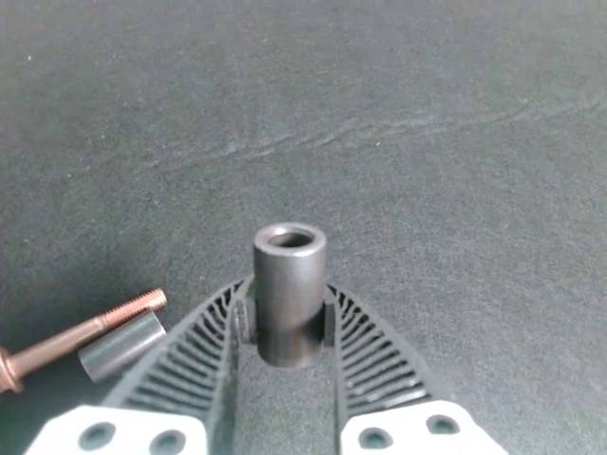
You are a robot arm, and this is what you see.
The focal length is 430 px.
[request] Tell me the distance from the viewpoint to the point at (246,318).
[reply] Approximately 11.9 cm
[request] Which is nearer in depth, the point at (152,41) or the point at (101,426)?
[reply] The point at (101,426)
[request] is the point at (169,277) nearer to camera compared to the point at (421,143)
[reply] Yes
[request] how far away is the point at (345,245) from the camera in this shot
[reply] Approximately 24.7 cm
[request] Estimate the camera's range to the point at (256,80).
[reply] Approximately 28.2 cm
